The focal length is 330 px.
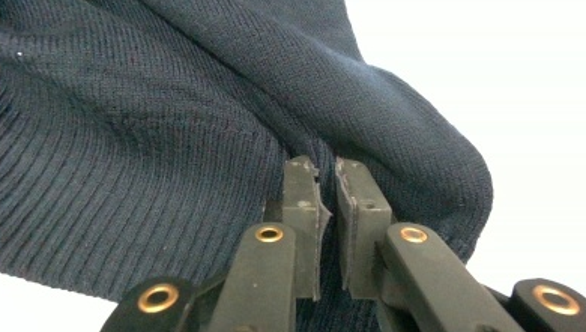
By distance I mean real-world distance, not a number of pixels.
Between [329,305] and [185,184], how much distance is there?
0.069m

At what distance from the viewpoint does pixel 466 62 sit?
6.55 inches

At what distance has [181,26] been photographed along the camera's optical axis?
126mm

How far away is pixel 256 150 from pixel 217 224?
0.103 feet

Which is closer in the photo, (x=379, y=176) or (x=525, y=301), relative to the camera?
(x=525, y=301)

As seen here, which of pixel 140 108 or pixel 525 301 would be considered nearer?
pixel 525 301

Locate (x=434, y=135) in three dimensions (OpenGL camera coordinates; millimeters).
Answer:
(50, 11, -114)

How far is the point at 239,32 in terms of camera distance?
0.119m

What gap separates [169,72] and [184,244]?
0.213ft

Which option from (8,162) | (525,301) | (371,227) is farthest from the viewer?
(8,162)

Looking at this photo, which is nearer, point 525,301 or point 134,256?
point 525,301

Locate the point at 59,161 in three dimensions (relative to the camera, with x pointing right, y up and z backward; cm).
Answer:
(-8.4, 0.2, -11.7)

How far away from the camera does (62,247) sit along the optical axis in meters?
0.101

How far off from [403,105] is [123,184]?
0.353 feet

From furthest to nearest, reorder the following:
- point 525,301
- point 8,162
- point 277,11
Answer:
point 277,11
point 8,162
point 525,301

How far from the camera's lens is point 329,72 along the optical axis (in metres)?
0.119

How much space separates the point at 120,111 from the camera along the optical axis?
0.378 feet

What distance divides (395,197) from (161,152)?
0.297 feet

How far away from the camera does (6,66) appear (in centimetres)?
11.3

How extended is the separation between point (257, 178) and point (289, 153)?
1.6 centimetres

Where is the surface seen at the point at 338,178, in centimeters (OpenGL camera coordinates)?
(1.4, -0.4, -9.7)

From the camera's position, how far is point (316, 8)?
0.529 ft

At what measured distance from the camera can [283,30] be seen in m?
0.120
